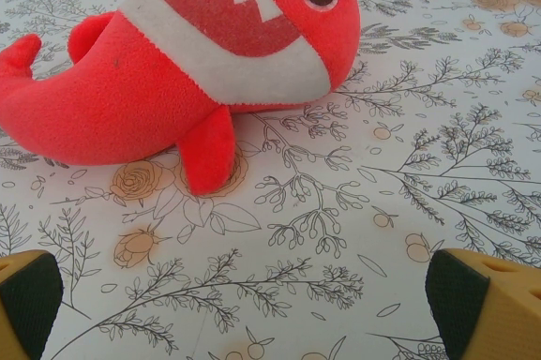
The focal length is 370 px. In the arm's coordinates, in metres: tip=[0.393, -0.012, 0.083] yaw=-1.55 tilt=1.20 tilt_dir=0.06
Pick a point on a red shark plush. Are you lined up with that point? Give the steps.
Red shark plush: pixel (193, 50)
Going straight down, the gripper lands at: (259, 340)
Error right in the image: about -0.023 m
Error up in the image: about 0.100 m
Image right, in the arm's axes = (cos(yaw), sin(yaw)) = (cos(-1.55), sin(-1.55)) = (0.021, -1.000)
Image up, in the arm's axes = (-sin(yaw), cos(yaw)) = (1.000, 0.021)
Move = error right * image right + error up * image up = -0.023 * (0.021, -1.000) + 0.100 * (1.000, 0.021) = (0.100, 0.025) m
Target = tip + move = (0.393, -0.012) + (0.100, 0.025) = (0.493, 0.013) m
Distance to move = sqrt(0.100^2 + 0.025^2) = 0.103 m
Lined up (within 0.02 m)? 0.103 >= 0.02, so no
